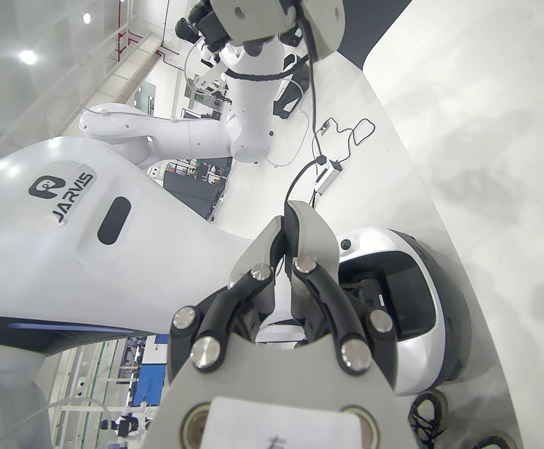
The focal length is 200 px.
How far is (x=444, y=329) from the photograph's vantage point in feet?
1.743

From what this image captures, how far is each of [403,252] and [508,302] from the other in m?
0.480

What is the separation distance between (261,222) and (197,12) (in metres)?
2.477

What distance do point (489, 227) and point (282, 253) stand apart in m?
0.289

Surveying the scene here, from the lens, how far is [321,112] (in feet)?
6.573

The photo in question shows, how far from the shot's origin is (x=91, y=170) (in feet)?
0.810

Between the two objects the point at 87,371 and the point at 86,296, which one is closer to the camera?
the point at 86,296

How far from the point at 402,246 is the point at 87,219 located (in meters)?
0.786

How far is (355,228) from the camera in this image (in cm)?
123.3

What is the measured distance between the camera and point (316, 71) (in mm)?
2363

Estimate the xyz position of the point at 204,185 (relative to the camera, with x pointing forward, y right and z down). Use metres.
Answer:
(4.295, -1.642, -0.625)

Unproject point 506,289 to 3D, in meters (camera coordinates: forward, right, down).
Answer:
(0.219, 0.251, 0.085)

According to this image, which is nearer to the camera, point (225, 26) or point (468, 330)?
point (225, 26)

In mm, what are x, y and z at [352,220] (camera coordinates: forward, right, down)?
(1270, 443, 37)

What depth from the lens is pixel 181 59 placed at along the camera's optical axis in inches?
201.82

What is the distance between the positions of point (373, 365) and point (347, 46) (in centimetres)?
174.7

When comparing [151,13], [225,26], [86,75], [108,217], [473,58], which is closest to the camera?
[225,26]

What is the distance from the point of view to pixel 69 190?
0.217 m

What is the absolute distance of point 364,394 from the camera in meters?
0.052

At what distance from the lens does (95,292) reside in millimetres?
218

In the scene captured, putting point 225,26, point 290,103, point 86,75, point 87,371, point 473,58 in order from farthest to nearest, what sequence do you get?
1. point 86,75
2. point 87,371
3. point 290,103
4. point 473,58
5. point 225,26

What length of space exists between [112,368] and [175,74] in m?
6.825

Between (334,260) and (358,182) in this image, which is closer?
(334,260)
